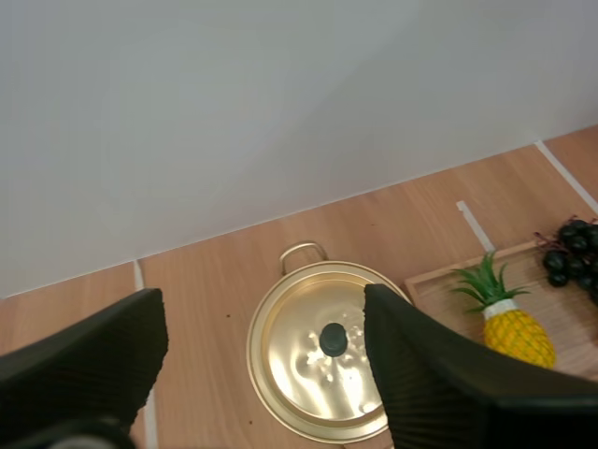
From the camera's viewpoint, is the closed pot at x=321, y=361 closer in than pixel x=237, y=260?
yep

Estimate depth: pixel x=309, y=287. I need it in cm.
38.8cm

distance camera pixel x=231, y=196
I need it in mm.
451mm

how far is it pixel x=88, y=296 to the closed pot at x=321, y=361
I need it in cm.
33.6cm

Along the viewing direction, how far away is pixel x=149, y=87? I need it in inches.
11.7in

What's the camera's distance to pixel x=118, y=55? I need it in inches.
10.5in

